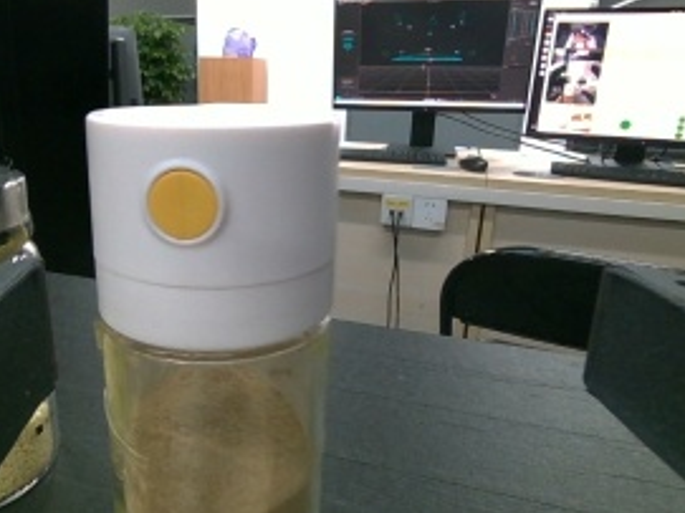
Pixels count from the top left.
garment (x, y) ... No garment visible
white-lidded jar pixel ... [211, 319]
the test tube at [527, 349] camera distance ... Can't see any test tube
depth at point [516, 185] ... 1.44 m
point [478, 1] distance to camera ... 1.62 m
